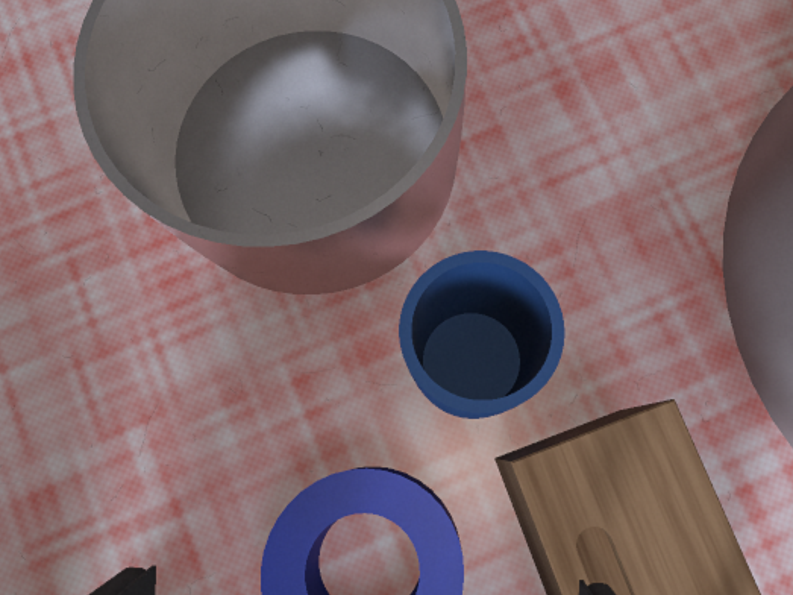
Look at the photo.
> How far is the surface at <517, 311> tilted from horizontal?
89°
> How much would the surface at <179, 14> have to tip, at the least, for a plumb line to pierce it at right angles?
89°
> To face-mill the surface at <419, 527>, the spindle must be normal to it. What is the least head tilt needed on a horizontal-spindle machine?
90°
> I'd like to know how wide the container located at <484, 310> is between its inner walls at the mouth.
34 millimeters
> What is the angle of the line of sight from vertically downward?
15°
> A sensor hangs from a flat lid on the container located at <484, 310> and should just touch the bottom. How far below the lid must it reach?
50 millimeters
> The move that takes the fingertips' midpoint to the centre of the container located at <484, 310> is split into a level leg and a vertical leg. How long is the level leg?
64 millimeters
